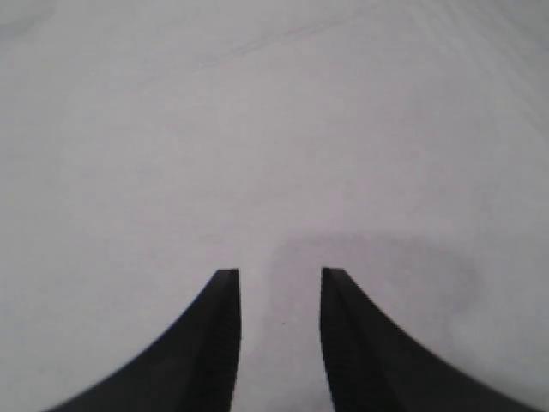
[request] Which is the more distant of pixel <190, 333> and pixel <78, 259>?
[reply] pixel <78, 259>
[request] What's the depth of pixel <411, 320> in this frame? Use cm. Just the number.
[reply] 17.3
[request] I want the one farther from the camera, pixel <494, 250> or pixel <109, 170>.
[reply] pixel <109, 170>
[request] Please report the distance between the lens and pixel <286, 261>. Use cm. Just the number.
[reply] 19.7
[request] Compute the depth of pixel <263, 277> in camera coordinates. Use cm. Just the number.
[reply] 19.5
[request] How far from pixel <411, 320> is pixel <78, 259>? Use cm. Just the number.
[reply] 16.6
[request] In the actual world, pixel <286, 261> is how far from pixel <109, 170>? Use cm. Just the number.
[reply] 12.6
